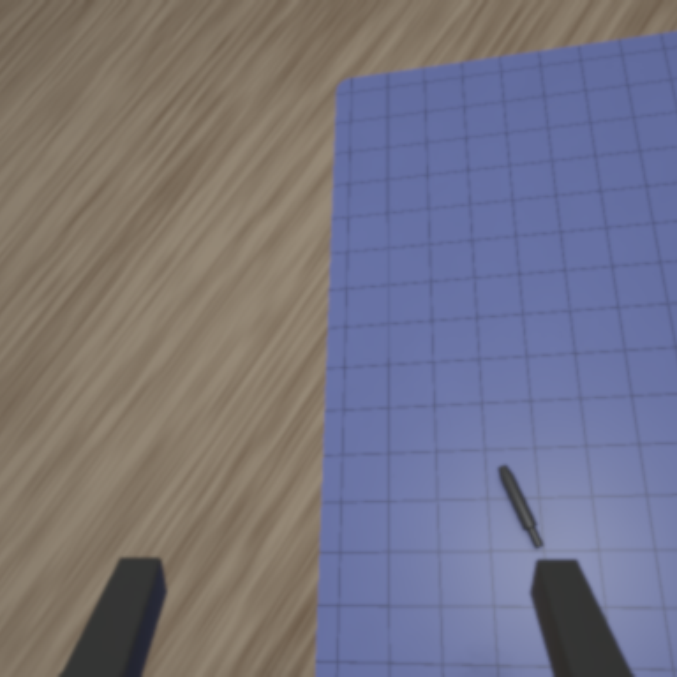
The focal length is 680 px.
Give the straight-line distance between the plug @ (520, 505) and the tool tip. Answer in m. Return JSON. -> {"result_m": 0.258}
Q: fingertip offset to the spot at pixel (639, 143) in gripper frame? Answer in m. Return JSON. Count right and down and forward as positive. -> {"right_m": 0.191, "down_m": -0.002, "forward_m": 0.365}
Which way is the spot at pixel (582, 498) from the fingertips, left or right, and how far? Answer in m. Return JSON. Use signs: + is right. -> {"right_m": 0.126}
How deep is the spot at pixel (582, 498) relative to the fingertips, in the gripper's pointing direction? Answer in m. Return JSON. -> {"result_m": 0.191}
